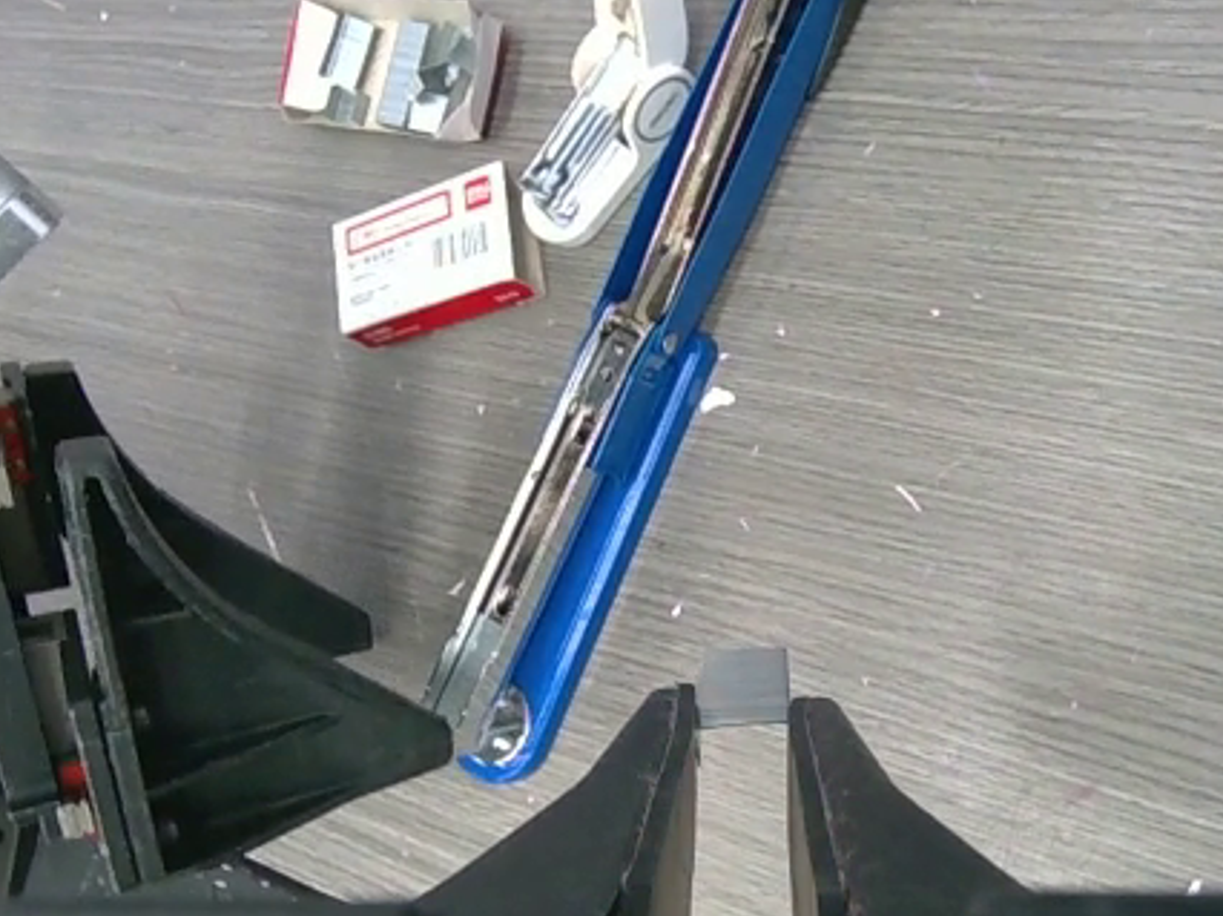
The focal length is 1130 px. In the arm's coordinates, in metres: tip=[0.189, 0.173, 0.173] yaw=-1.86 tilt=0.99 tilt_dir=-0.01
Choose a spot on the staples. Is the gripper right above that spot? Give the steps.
Staples: at (747, 684)
Spot straight below the gripper: (758, 717)
Gap right in the picture ≈ -0.001 m
Gap up in the picture ≈ 0.005 m
Picture right, in the arm's axes = (cos(yaw), sin(yaw)) = (cos(-1.86), sin(-1.86)) = (-0.285, -0.958)
Picture up, in the arm's axes = (-sin(yaw), cos(yaw)) = (0.958, -0.285)
Move = gap right × picture right + gap up × picture up = -0.001 × (-0.285, -0.958) + 0.005 × (0.958, -0.285) = (0.005, 0.000) m
Target = tip + move = (0.189, 0.173) + (0.005, 0.000) = (0.194, 0.173) m
Distance to move = √(0.005² + 0.000²) = 0.005 m
Lined up (within 0.02 m)? 0.005 < 0.02, so yes
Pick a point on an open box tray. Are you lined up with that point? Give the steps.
Open box tray: at (391, 61)
Spot straight below the gripper: (758, 717)
Gap right in the picture ≈ -0.191 m
Gap up in the picture ≈ 0.205 m
Picture right, in the arm's axes = (cos(yaw), sin(yaw)) = (cos(-1.86), sin(-1.86)) = (-0.285, -0.958)
Picture up, in the arm's axes = (-sin(yaw), cos(yaw)) = (0.958, -0.285)
Move = gap right × picture right + gap up × picture up = -0.191 × (-0.285, -0.958) + 0.205 × (0.958, -0.285) = (0.251, 0.125) m
Target = tip + move = (0.189, 0.173) + (0.251, 0.125) = (0.440, 0.298) m
Distance to move = √(0.251² + 0.125²) = 0.280 m
Lined up (within 0.02 m)? 0.280 ≥ 0.02, so no
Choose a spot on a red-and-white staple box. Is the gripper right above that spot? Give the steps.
Red-and-white staple box: at (437, 256)
Spot straight below the gripper: (758, 717)
Gap right in the picture ≈ -0.163 m
Gap up in the picture ≈ 0.132 m
Picture right, in the arm's axes = (cos(yaw), sin(yaw)) = (cos(-1.86), sin(-1.86)) = (-0.285, -0.958)
Picture up, in the arm's axes = (-sin(yaw), cos(yaw)) = (0.958, -0.285)
Move = gap right × picture right + gap up × picture up = -0.163 × (-0.285, -0.958) + 0.132 × (0.958, -0.285) = (0.173, 0.119) m
Target = tip + move = (0.189, 0.173) + (0.173, 0.119) = (0.362, 0.292) m
Distance to move = √(0.173² + 0.119²) = 0.210 m
Lined up (within 0.02 m)? 0.210 ≥ 0.02, so no
